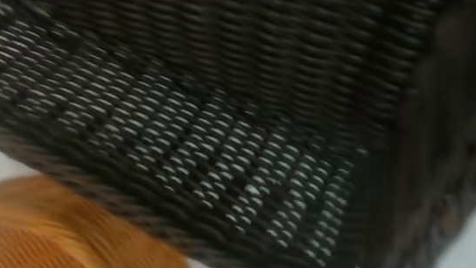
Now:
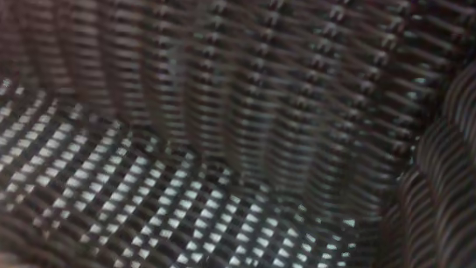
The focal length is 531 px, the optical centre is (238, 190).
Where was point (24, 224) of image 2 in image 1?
[85, 143]
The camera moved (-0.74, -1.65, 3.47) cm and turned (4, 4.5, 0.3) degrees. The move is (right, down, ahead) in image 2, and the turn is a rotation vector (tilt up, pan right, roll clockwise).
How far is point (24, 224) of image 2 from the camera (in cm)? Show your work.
In image 1: (85, 143)
Lens distortion: small
With the camera's turn undone = (85, 143) rotated by (-4, -4.5, -0.3) degrees = (39, 180)
Parallax in y = 180 − 224 = -44 px
Pixels from centre = 180 − 190 = -10 px
Depth = (focal length × move down − pixels from centre × move ahead) ÷ parallax = (531 × (-1.65) − (-10) × 3.47) ÷ (-44) = (-876.15 − (-34.7)) ÷ (-44) = -841.45 ÷ (-44) = 19.1 cm
